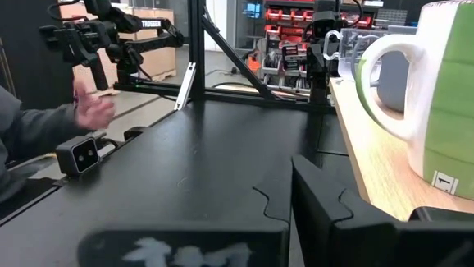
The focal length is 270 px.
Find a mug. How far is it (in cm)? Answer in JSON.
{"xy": [460, 128], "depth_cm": 13.6}
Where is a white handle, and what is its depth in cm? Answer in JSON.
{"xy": [394, 42], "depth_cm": 15.4}
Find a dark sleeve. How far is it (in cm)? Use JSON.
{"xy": [41, 128], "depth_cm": 54.6}
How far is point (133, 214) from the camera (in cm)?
35.9
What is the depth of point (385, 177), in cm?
17.1
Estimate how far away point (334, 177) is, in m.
0.459
